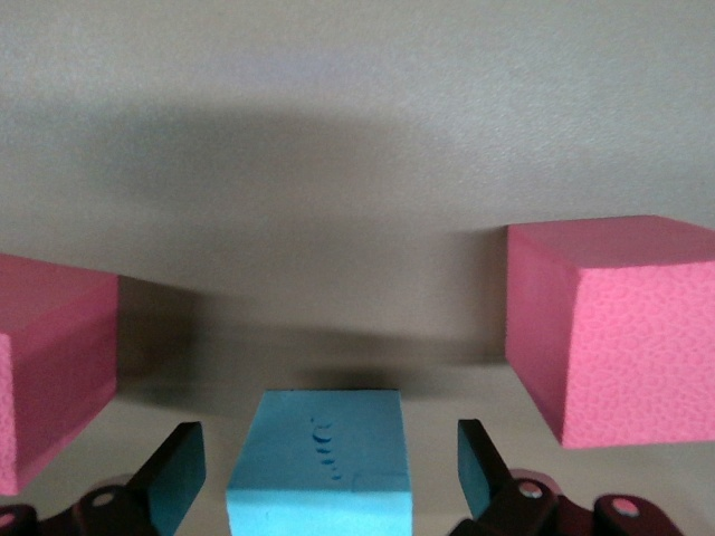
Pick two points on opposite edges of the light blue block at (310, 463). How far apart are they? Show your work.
Physical size ~ 6.0 cm
Opposite edges: (238, 463), (407, 463)
Size in pixels = 407 - 238 = 169 px
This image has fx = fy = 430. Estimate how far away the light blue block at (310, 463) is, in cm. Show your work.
Distance = focal length * physical size / size in pixels = 430 * 6.0 / 169 = 15.3 cm
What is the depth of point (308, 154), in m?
0.17
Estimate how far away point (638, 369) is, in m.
0.12
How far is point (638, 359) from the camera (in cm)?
12.3
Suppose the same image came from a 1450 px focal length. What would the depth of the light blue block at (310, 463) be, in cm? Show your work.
Distance = focal length * physical size / size in pixels = 1450 * 6.0 / 169 = 51.5 cm
